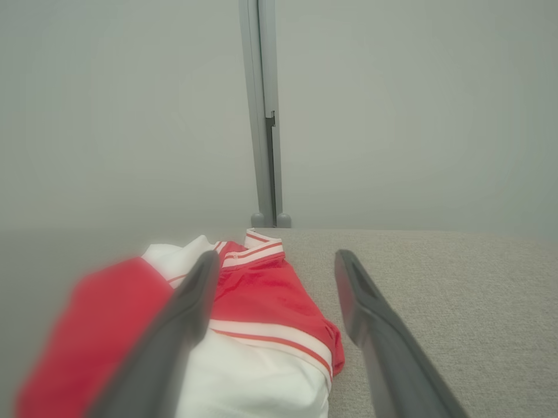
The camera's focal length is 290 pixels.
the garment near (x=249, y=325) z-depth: 22 centimetres.
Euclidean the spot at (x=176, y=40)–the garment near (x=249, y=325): 66 centimetres.
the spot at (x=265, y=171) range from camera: 76 centimetres.
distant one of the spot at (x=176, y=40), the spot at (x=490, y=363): The spot at (x=176, y=40).
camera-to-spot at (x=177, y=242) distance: 43 centimetres.
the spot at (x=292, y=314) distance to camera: 23 centimetres.
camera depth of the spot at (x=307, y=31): 61 centimetres.
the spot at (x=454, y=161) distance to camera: 68 centimetres.
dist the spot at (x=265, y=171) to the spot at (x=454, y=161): 45 centimetres.
